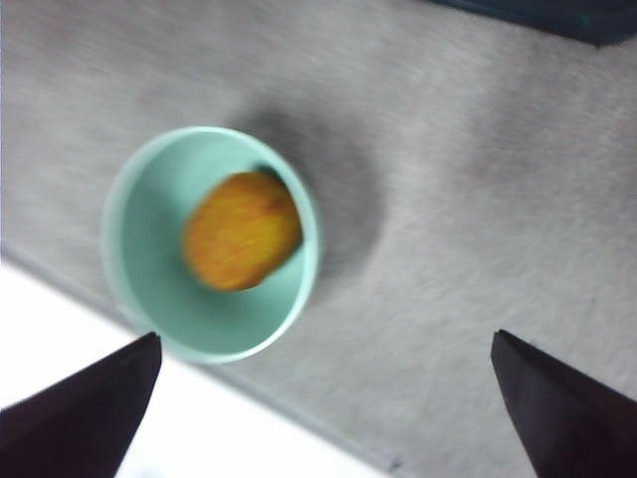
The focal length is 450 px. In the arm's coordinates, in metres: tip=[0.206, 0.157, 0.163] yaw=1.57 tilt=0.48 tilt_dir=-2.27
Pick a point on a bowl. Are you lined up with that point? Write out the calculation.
Bowl: at (140, 229)
Spot straight below the gripper: (418, 276)
Error right in the picture ≈ -0.152 m
Error up in the picture ≈ 0.024 m
Picture right, in the arm's axes = (cos(yaw), sin(yaw)) = (cos(1.57), sin(1.57)) = (0.001, 1.000)
Picture up, in the arm's axes = (-sin(yaw), cos(yaw)) = (-1.000, 0.001)
Move = error right × picture right + error up × picture up = -0.152 × (0.001, 1.000) + 0.024 × (-1.000, 0.001) = (-0.024, -0.152) m
Goal = tip + move = (0.206, 0.157) + (-0.024, -0.152) = (0.182, 0.005) m
Distance to move = √((-0.024)² + (-0.152)²) = 0.154 m
Lined up (within 0.02 m)? 0.154 ≥ 0.02, so no
